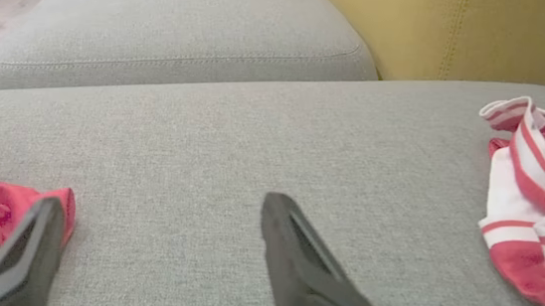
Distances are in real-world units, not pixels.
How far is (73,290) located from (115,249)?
0.031 meters

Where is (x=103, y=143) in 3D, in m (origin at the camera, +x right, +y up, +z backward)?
(-0.114, 0.007, -0.320)

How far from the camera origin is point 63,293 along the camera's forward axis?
206mm

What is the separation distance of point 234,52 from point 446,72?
253 mm

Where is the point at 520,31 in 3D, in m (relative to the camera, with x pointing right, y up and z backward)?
(0.264, 0.132, -0.609)

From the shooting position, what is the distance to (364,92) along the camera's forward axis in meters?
0.453

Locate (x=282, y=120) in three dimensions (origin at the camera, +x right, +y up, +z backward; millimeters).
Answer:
(6, 24, -377)

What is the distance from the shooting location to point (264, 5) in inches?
30.36

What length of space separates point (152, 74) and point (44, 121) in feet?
0.969

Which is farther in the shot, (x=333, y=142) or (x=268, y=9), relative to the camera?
(x=268, y=9)

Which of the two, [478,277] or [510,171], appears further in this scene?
[510,171]

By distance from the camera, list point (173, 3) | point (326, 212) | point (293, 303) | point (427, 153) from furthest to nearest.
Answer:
1. point (173, 3)
2. point (427, 153)
3. point (326, 212)
4. point (293, 303)

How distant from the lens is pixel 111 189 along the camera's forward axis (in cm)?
27.4

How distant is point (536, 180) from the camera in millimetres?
272

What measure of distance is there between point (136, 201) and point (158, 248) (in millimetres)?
42

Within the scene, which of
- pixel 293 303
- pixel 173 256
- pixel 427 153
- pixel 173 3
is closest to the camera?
pixel 293 303

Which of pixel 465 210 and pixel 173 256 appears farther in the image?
pixel 465 210

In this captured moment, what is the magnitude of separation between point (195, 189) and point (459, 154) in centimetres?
17.7

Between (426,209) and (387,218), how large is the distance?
2.6 cm

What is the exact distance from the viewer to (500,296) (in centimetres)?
24.1

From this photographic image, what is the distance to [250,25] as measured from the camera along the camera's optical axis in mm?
698

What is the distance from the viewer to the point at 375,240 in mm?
262

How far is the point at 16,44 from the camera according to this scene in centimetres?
64.2
